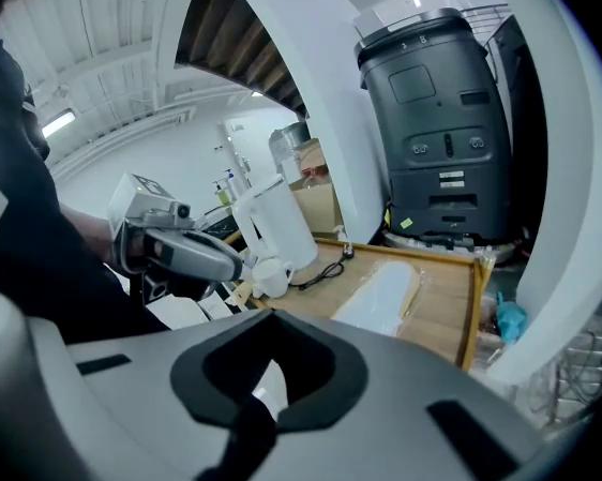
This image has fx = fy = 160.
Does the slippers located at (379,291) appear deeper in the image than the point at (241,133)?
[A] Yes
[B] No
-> [B] No
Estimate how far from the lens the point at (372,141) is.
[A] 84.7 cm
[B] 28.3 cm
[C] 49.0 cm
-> [A] 84.7 cm
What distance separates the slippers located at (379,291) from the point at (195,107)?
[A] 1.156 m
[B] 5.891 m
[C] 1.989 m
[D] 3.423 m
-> [D] 3.423 m
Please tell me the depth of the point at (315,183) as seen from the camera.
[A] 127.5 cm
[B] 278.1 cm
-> [A] 127.5 cm
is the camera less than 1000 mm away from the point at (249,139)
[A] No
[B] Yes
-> [A] No
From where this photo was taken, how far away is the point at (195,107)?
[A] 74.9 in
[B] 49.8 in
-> [A] 74.9 in
